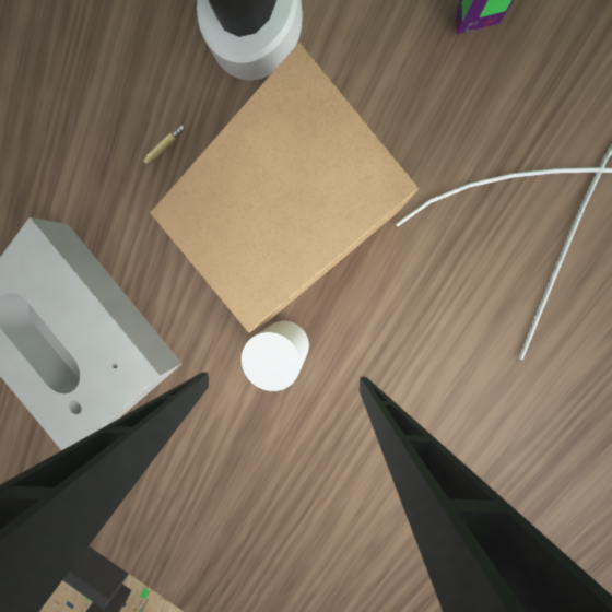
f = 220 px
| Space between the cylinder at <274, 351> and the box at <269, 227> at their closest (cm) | 0.5 |
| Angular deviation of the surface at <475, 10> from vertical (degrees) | 0 |
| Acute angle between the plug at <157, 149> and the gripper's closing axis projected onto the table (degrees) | 35 |
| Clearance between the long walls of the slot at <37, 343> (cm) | 5.5 |
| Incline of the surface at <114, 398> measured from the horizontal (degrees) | 0 |
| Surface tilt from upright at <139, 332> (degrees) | 0 |
